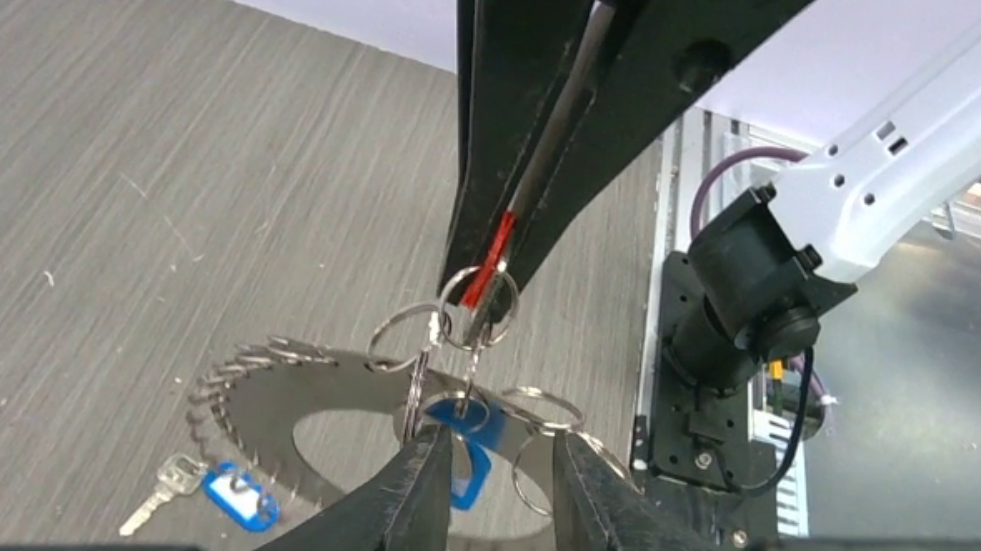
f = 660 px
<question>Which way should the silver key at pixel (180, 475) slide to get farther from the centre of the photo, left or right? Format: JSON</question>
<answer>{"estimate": "left"}</answer>
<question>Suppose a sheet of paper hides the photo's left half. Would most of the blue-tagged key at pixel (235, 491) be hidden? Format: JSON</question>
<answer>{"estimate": "yes"}</answer>
